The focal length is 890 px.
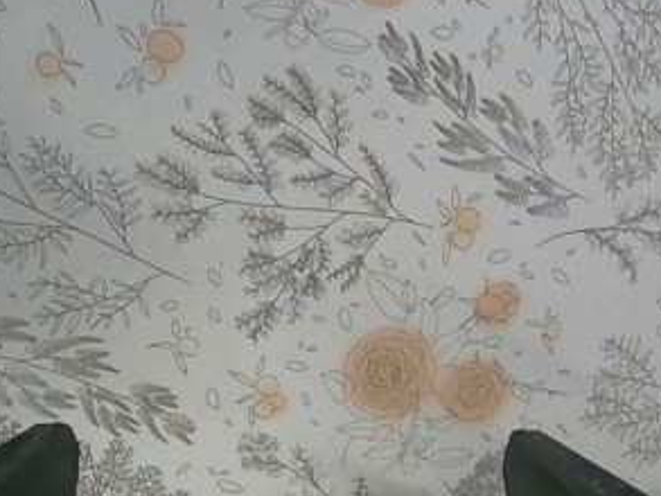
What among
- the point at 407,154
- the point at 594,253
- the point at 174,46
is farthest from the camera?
the point at 594,253

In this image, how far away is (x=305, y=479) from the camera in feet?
1.20

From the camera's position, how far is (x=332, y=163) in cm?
35.4

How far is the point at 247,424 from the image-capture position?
0.36 meters

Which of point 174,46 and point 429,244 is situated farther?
point 429,244

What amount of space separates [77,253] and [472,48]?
17.5 cm

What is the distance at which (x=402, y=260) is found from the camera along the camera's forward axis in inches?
14.42

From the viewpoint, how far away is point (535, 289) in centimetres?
38.3

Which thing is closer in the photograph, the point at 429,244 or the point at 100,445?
the point at 100,445

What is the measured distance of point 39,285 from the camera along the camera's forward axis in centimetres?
33.0

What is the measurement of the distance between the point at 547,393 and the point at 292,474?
0.390ft

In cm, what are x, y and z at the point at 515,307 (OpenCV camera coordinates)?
(7.9, 2.6, 38.2)

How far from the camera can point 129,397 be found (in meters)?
0.34

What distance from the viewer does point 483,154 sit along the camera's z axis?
370mm

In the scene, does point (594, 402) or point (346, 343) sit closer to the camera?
point (346, 343)

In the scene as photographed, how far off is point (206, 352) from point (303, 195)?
0.241 feet

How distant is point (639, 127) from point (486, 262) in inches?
3.46

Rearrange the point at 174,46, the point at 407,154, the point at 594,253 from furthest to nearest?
the point at 594,253 → the point at 407,154 → the point at 174,46

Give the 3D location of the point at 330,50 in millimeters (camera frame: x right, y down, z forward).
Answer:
(0, -75, 349)

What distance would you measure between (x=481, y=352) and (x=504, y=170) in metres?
0.08

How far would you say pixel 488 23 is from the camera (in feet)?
1.20

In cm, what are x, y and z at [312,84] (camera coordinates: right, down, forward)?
(-0.7, -6.2, 34.9)

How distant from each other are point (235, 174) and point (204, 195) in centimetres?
1.4
